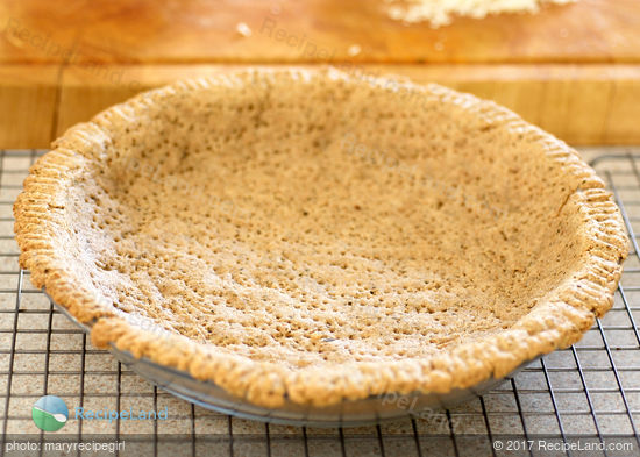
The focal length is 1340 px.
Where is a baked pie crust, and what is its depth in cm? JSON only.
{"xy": [321, 236], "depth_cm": 56.6}
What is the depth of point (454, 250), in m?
0.556
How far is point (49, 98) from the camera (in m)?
0.674
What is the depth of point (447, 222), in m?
0.572
